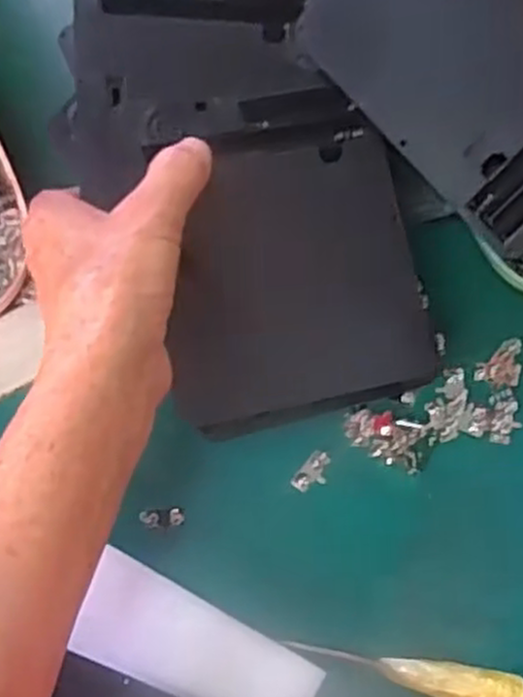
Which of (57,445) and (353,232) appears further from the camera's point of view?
(353,232)

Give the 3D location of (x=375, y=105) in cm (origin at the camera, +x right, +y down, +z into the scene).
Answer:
(4.6, -9.7, 36.2)

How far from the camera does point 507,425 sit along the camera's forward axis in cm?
38.4

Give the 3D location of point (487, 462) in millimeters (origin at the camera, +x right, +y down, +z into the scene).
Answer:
(109, 57, 380)

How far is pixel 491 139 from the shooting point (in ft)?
1.178

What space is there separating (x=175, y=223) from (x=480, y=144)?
5.49 inches

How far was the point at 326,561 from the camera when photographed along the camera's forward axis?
0.365 metres

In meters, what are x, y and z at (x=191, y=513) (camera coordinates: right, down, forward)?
(-0.034, 0.080, 0.365)

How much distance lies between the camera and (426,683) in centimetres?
32.7

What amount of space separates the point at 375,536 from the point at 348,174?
16.3 centimetres

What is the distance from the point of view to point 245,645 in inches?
13.25

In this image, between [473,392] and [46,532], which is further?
[473,392]

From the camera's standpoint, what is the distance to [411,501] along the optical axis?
0.372m

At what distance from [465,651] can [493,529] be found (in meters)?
0.061

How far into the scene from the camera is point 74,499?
0.258 m

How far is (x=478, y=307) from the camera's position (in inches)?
15.70

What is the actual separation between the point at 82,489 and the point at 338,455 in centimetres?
15.0

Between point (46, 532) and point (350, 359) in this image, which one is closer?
point (46, 532)

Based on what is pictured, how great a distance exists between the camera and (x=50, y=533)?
25.0 cm

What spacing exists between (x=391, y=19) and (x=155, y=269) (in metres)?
0.155
